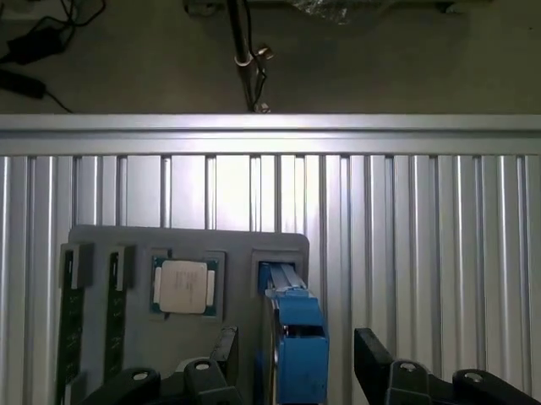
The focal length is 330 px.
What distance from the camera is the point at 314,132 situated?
29.7 centimetres

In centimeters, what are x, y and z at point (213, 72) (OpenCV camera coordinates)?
(-19.2, -45.9, 113.0)

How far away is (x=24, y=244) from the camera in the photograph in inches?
11.32

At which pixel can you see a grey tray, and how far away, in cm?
(241, 246), 28.3 cm

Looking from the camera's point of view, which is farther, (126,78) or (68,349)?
(126,78)

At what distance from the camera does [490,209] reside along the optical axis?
0.296 m

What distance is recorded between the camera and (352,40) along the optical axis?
113.3cm

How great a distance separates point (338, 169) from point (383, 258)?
0.088 meters

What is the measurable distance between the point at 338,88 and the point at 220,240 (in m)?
0.979

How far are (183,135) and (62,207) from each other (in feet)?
0.405

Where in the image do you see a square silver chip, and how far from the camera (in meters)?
(183, 288), 0.267 meters

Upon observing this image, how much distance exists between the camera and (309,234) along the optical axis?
0.292m

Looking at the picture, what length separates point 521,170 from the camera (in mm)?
299

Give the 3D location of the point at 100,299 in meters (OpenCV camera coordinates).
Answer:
(-0.143, 0.079, 0.278)

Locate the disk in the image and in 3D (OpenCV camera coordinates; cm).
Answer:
(295,338), at (1.0, 5.2, 13.0)

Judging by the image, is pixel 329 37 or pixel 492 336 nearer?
pixel 492 336

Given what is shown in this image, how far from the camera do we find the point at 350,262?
29.1 cm

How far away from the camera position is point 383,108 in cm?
112.1

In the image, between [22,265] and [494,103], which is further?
[494,103]

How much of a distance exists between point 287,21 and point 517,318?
112.6cm

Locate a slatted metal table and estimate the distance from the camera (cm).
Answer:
(423, 254), 29.3 cm
